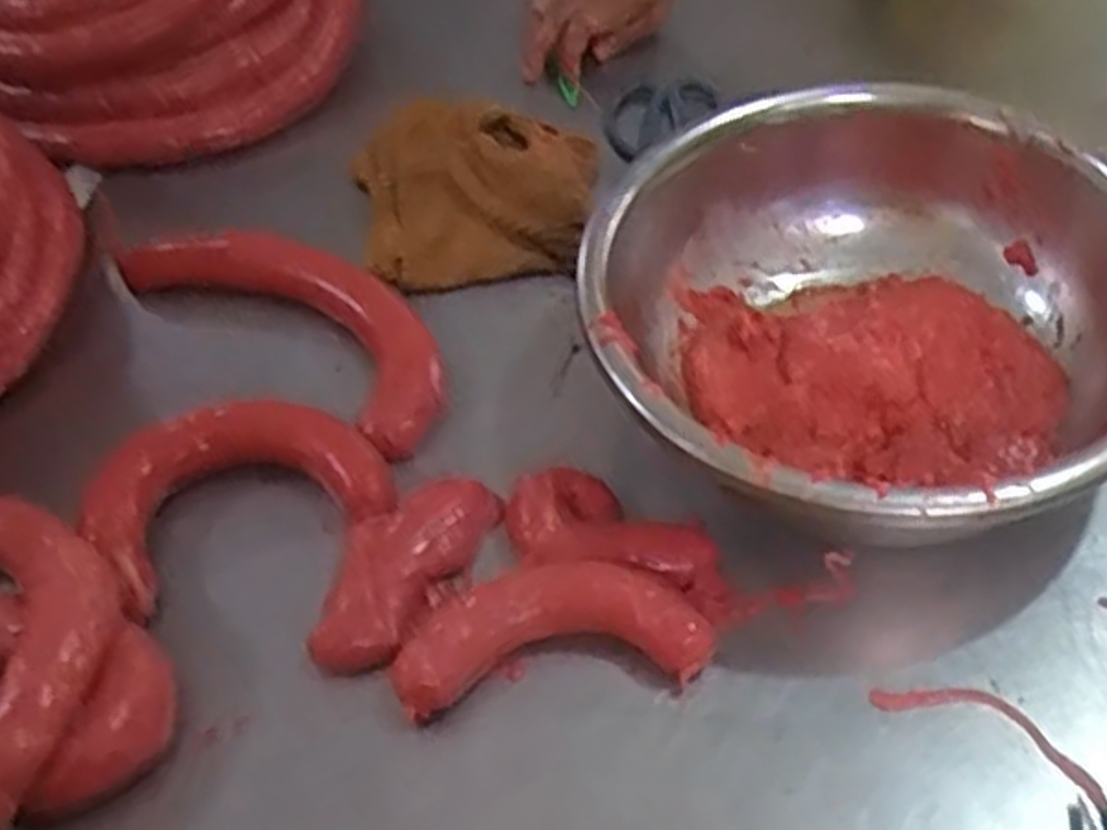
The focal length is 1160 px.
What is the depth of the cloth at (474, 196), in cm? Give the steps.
Edges: (351, 173), (598, 173)
Real size ≈ 18.8 cm
Apparent size = 598 − 351 = 247 px
Depth = focal length × real size ÷ apparent size = 1160 × 18.8 ÷ 247 = 88.3 cm
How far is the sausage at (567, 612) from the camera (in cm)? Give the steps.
Edges: (390, 674), (711, 627)
Real size ≈ 18.0 cm
Apparent size = √((711 − 390)² + (674 − 627)²) = 324 px
Depth = focal length × real size ÷ apparent size = 1160 × 18.0 ÷ 324 = 64.4 cm
